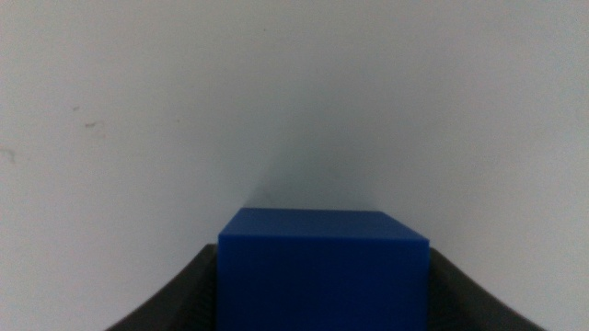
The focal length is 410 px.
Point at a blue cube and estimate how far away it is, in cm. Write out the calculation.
Position in the image: (322, 269)
Endpoints: (217, 269), (427, 269)
Size in the image = 427 - 217 = 210 px
Real size ≈ 5.3 cm
Distance = focal length × real size / size in the image = 410 × 5.3 / 210 = 10.3 cm
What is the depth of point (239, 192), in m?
0.149
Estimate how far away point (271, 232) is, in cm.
11.1
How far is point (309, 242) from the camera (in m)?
0.107
